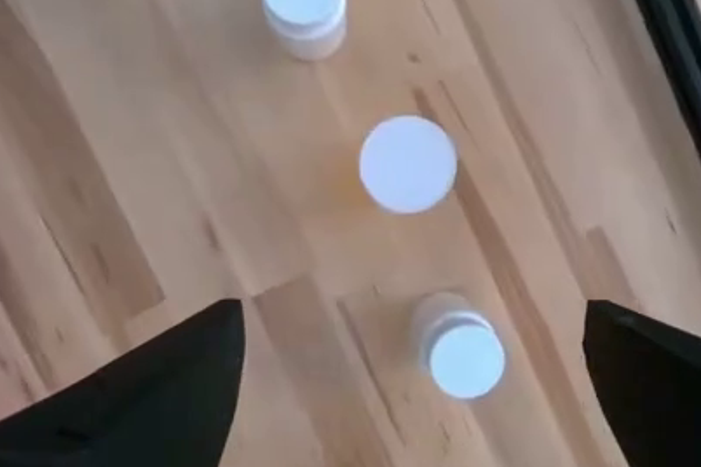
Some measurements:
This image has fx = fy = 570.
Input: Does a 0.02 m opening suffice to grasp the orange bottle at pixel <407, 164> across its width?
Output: Nope
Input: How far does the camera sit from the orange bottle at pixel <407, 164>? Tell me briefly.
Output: Somewhere near 0.261 m.
